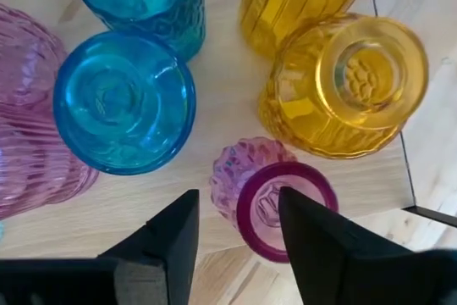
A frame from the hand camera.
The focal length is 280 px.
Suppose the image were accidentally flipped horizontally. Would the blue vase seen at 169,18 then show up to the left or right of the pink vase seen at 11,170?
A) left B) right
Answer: A) left
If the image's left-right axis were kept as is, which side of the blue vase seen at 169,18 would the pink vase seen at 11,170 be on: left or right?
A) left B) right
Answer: A) left
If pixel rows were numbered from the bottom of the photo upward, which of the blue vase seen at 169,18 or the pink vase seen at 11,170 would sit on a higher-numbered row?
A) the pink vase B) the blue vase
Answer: B) the blue vase
